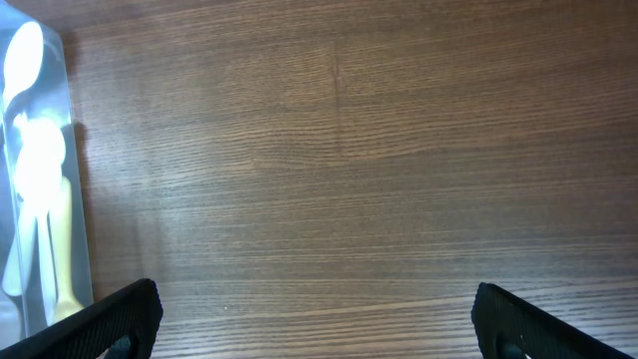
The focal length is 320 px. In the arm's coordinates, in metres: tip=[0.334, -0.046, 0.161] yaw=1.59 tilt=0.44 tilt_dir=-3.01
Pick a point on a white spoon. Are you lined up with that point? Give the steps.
White spoon: at (25, 51)
Spot straight below the gripper: (328, 222)
Gap right in the picture ≈ -0.257 m
Gap up in the picture ≈ 0.143 m
Picture right, in the arm's axes = (cos(yaw), sin(yaw)) = (cos(1.59), sin(1.59)) = (-0.019, 1.000)
Picture up, in the arm's axes = (-sin(yaw), cos(yaw)) = (-1.000, -0.019)
Move = gap right × picture right + gap up × picture up = -0.257 × (-0.019, 1.000) + 0.143 × (-1.000, -0.019) = (-0.138, -0.260) m
New position = tip + move = (0.334, -0.046) + (-0.138, -0.260) = (0.196, -0.306) m
Distance to move = √((-0.138)² + (-0.260)²) = 0.294 m
Lined up (within 0.02 m)? 0.294 ≥ 0.02, so no
